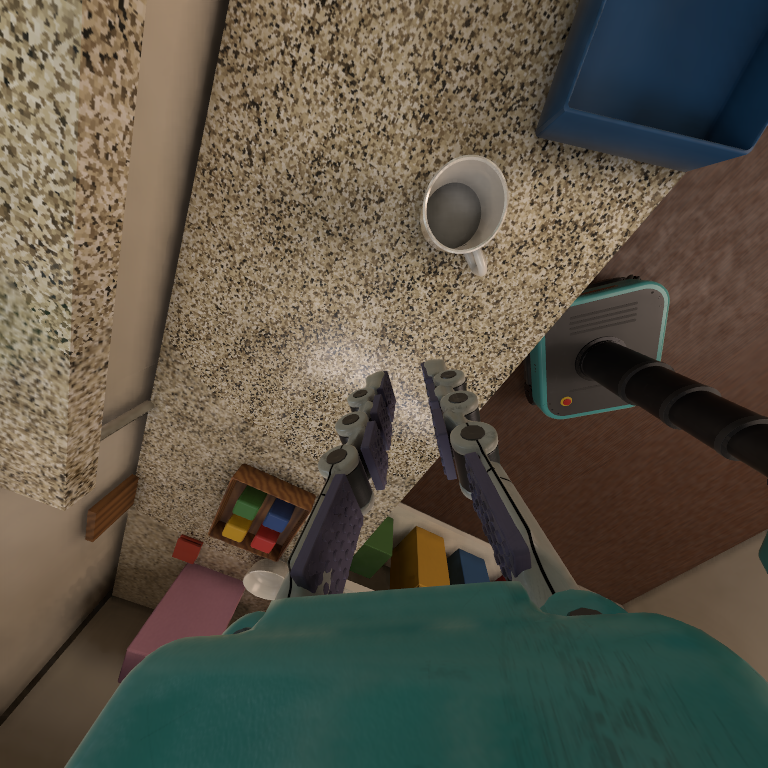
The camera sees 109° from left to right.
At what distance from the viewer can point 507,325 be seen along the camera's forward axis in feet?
1.44

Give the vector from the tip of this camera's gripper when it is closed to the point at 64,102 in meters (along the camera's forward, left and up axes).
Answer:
(0.031, 0.223, 0.192)

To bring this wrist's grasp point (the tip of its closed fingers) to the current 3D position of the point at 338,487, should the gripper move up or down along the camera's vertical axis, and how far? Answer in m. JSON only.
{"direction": "down", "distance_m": 0.025}

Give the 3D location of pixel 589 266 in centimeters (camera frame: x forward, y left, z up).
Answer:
(39.5, -29.6, 16.9)

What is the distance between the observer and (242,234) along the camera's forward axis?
40.6cm

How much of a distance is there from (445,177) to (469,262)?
0.10m

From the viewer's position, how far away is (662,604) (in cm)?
205.0

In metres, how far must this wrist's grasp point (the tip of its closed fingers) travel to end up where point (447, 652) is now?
0.12

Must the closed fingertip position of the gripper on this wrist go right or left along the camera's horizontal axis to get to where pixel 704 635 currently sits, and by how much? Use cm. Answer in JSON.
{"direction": "right", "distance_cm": 2.1}

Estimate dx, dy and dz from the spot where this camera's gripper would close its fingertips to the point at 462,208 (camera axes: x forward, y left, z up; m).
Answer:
(0.220, -0.093, 0.244)

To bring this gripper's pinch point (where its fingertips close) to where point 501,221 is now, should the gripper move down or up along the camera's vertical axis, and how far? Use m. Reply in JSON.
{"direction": "up", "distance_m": 0.184}

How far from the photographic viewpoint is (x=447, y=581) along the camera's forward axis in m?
1.14

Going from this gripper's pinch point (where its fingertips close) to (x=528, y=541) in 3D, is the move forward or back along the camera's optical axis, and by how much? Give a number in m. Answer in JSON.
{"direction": "back", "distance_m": 0.091}

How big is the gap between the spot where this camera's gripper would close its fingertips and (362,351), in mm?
334

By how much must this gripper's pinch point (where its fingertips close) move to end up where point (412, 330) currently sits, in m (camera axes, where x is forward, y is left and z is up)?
(0.303, -0.034, 0.096)

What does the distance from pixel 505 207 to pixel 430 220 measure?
0.377 ft

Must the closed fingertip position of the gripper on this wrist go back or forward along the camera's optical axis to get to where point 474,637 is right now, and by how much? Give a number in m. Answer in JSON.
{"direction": "back", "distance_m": 0.115}

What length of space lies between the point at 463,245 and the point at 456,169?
0.308 feet

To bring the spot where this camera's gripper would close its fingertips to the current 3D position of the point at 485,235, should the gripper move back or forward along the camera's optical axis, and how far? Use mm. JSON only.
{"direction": "forward", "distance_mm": 174}

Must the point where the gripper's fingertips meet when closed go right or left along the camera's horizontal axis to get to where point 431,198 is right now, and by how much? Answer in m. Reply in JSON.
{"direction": "right", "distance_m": 0.050}
